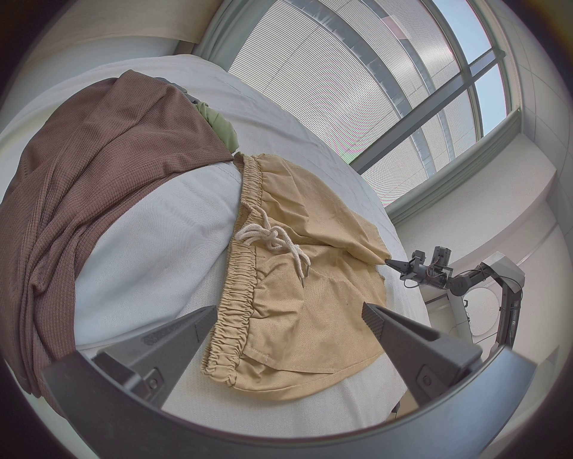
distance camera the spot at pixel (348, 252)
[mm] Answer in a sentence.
I'd estimate 332 mm.

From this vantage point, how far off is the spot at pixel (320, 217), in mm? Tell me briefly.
Maybe 297 mm.

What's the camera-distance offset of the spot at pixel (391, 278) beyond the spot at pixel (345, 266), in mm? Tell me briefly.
173 mm.

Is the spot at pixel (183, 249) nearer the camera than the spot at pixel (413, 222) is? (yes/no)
yes

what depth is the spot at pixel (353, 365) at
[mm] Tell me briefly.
Maybe 200 mm.

